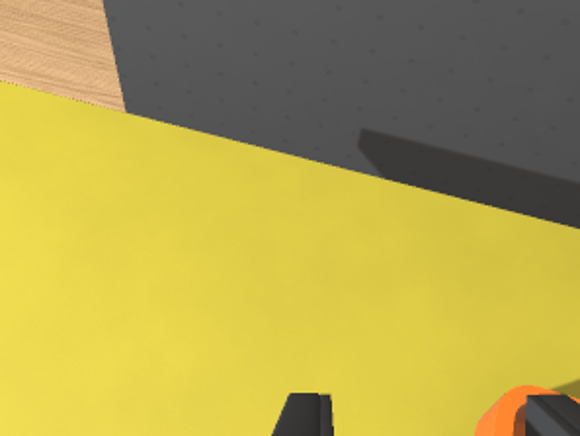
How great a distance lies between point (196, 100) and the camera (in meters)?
0.821

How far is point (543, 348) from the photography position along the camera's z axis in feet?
0.851

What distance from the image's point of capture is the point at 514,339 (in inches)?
10.28

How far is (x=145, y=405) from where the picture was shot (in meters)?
0.235

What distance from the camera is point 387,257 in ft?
0.923

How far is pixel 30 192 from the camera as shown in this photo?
28.9 centimetres

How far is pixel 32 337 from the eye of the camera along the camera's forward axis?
0.248 m
